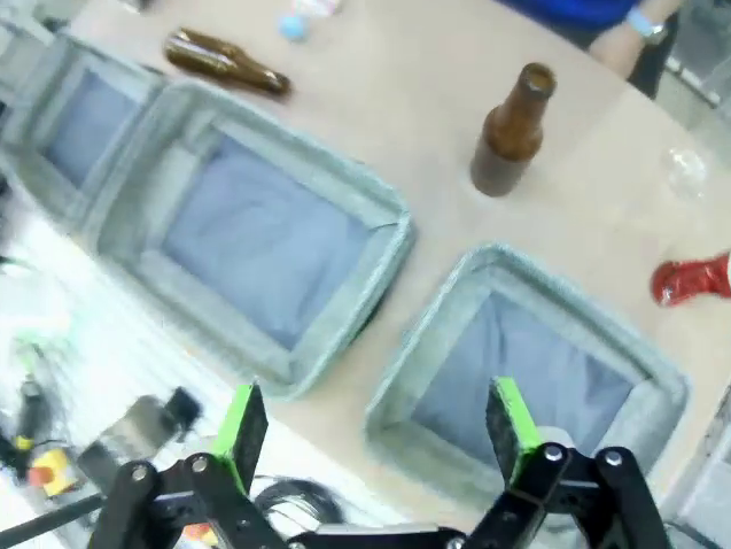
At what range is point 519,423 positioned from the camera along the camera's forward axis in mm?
109

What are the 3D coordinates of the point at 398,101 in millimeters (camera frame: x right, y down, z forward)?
(38, -200, 454)

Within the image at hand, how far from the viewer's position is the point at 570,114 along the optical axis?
1.408 feet

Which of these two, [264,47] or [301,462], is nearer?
[264,47]

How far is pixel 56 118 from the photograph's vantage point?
0.512m

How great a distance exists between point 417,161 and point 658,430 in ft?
1.288

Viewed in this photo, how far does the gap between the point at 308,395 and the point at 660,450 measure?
1.232 ft

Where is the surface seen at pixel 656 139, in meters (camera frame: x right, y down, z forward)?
(0.365, -0.171, 0.413)

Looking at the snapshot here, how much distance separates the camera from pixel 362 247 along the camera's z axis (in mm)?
431

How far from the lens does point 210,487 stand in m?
0.083

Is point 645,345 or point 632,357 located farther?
point 632,357

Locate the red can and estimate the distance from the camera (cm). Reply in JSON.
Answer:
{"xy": [692, 278], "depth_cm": 33.0}

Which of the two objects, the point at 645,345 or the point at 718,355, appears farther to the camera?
the point at 718,355

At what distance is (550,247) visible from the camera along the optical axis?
417 mm

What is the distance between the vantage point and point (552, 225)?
16.50 inches

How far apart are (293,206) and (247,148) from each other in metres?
0.092

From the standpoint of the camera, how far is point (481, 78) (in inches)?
17.56

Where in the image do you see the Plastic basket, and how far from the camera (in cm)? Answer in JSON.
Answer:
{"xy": [261, 234], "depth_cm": 44.8}

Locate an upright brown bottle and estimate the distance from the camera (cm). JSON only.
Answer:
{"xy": [513, 131], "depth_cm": 30.1}

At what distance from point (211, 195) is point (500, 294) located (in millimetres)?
339

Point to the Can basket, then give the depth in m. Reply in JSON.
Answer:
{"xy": [537, 366], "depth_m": 0.394}
